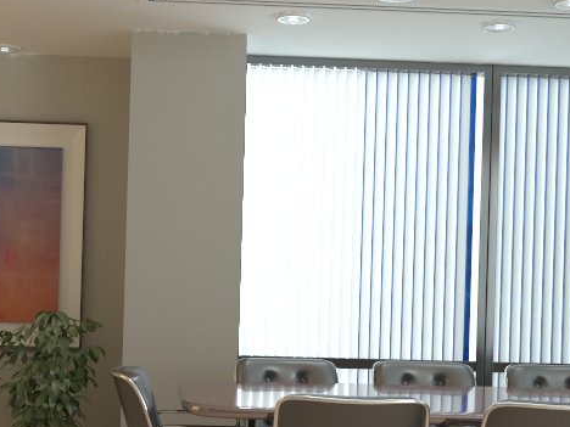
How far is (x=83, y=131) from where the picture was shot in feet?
26.9

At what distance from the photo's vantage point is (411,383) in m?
6.79

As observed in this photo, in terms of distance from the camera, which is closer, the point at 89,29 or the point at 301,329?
the point at 89,29

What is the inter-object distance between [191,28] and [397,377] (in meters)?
2.72

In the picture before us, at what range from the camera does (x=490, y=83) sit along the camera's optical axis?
839cm

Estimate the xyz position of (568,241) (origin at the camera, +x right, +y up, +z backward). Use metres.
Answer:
(2.17, -0.22, -8.49)

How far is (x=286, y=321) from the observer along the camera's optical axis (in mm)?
8161

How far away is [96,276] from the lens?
8.18 metres

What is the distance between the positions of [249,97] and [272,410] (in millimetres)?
3874

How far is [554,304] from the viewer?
844 cm

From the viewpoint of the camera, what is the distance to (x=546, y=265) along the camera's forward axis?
8.45 metres

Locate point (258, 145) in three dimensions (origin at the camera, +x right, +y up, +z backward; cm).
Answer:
(-20, 51, -822)

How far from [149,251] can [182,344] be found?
68cm

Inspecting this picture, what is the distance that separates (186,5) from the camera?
266 inches

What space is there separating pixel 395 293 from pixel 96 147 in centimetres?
255

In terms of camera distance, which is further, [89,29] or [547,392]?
[89,29]

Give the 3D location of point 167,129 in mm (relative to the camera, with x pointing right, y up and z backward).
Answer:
(-810, 575, -7391)

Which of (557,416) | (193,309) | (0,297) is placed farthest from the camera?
(0,297)

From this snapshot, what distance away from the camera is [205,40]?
7.46m

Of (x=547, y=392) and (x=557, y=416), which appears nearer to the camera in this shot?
(x=557, y=416)

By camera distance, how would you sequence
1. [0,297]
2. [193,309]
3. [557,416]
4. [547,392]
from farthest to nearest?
[0,297] > [193,309] > [547,392] > [557,416]

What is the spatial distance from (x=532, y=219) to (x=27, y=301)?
394 centimetres

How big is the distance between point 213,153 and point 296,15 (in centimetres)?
113
